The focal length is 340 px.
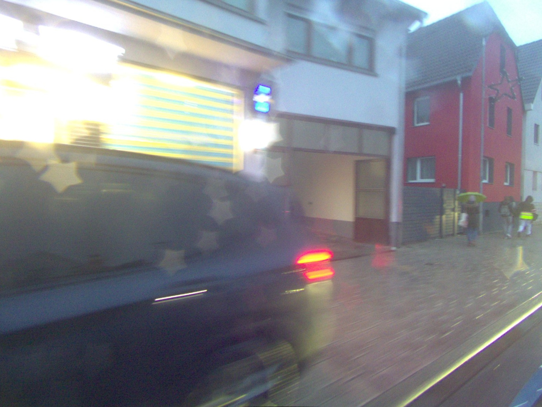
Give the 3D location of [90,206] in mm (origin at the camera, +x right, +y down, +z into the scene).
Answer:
(-770, 11, 1461)

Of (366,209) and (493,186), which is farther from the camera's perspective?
(493,186)

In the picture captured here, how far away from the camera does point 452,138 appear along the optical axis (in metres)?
14.5

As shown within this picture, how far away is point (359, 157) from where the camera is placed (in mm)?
11353

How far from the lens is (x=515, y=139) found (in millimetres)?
17680

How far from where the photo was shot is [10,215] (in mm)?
1304

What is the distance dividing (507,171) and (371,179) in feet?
36.2

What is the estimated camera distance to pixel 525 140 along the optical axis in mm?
18909

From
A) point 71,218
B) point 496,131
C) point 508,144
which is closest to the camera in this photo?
point 71,218

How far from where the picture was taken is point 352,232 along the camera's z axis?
1169cm

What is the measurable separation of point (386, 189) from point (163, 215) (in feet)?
30.7

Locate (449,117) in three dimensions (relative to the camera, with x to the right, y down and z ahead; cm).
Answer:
(790, -365, 1459)

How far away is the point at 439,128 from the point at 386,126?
21.7 feet

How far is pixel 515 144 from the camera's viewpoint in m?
17.7

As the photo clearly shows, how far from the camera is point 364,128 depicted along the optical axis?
9.61m

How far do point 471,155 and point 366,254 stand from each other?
8.68 metres

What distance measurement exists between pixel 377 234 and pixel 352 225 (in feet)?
4.59

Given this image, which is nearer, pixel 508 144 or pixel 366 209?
pixel 366 209

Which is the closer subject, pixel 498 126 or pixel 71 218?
pixel 71 218

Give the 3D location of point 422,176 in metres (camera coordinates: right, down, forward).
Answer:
(7.37, -1.25, 16.09)

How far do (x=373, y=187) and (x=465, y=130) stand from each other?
6710 mm

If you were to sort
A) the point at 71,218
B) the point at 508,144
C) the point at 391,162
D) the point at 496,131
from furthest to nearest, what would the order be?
the point at 508,144
the point at 496,131
the point at 391,162
the point at 71,218

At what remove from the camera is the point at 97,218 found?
145cm
